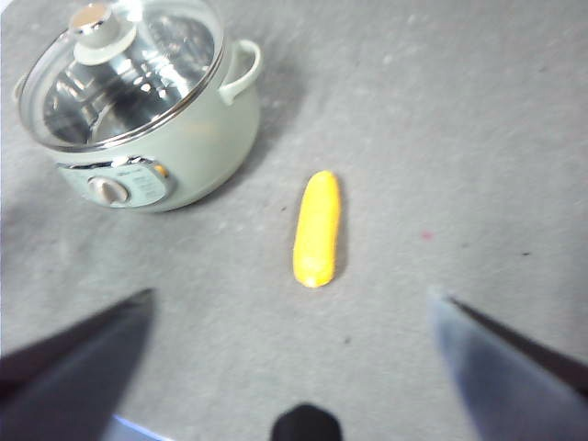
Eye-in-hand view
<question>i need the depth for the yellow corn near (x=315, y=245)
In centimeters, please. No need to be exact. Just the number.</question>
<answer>41</answer>
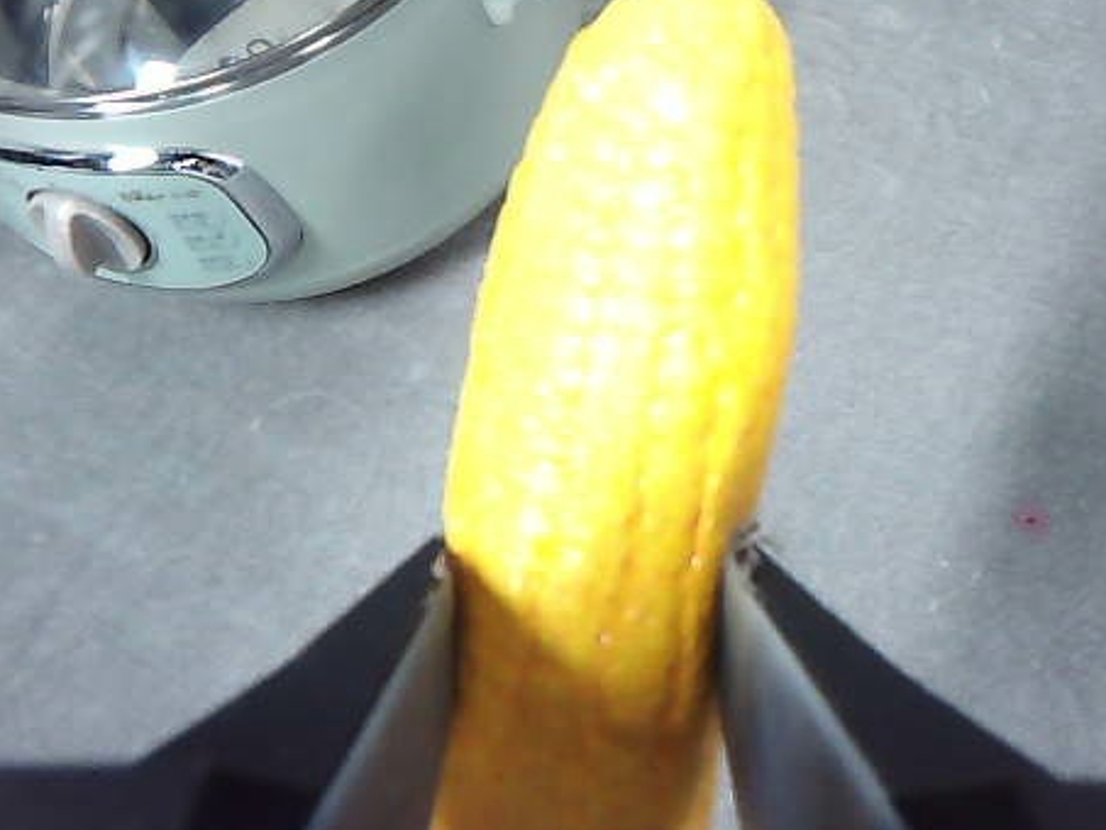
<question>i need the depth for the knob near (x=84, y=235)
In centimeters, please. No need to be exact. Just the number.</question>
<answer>36</answer>
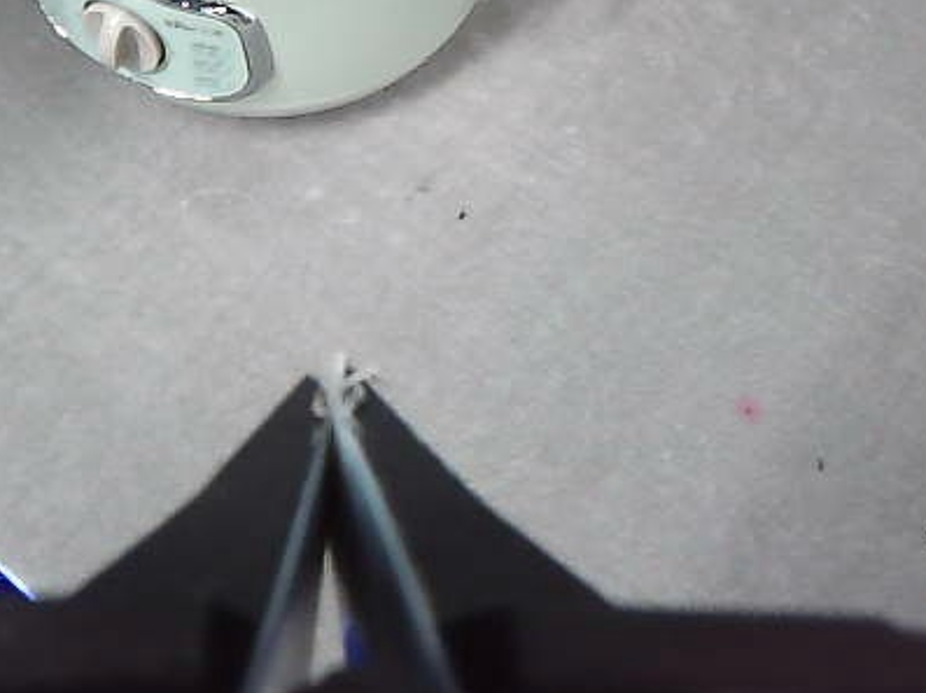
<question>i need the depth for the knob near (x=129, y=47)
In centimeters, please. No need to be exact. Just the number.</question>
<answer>46</answer>
